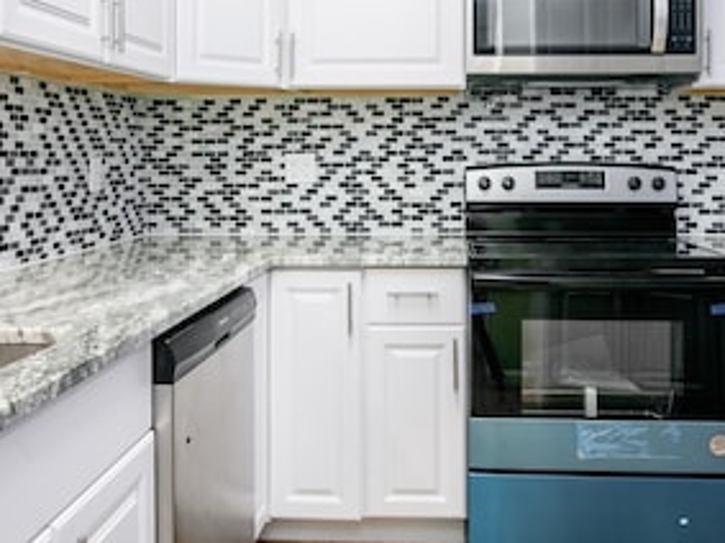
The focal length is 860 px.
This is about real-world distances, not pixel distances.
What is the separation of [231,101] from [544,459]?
1665mm

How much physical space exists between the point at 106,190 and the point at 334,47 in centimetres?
87

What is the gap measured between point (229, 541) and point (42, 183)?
110cm

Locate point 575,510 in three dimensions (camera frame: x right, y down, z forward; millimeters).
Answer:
(606, 676, 2441)

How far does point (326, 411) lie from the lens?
2.60 metres

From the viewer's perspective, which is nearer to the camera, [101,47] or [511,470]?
[101,47]

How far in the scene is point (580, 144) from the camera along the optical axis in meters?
2.99

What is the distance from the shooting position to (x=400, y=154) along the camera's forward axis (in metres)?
3.05

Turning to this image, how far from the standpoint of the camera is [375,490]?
262 cm

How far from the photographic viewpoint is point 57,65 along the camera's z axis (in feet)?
6.88

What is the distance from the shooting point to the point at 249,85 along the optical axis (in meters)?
2.73

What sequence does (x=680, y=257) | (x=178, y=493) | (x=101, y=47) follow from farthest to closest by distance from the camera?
(x=680, y=257)
(x=101, y=47)
(x=178, y=493)

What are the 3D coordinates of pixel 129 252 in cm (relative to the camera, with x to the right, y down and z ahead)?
(-73, -6, 274)

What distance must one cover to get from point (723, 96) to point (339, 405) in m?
1.72

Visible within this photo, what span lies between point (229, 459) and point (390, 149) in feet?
4.53

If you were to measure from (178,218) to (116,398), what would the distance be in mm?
1771

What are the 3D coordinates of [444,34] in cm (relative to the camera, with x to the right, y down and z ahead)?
(27, -76, 272)

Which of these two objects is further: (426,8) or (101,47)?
(426,8)

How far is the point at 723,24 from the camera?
8.64ft

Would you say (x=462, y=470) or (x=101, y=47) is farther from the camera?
(x=462, y=470)

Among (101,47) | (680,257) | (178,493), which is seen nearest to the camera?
(178,493)

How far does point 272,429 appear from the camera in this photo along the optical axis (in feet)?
8.59

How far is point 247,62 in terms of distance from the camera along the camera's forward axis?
269cm
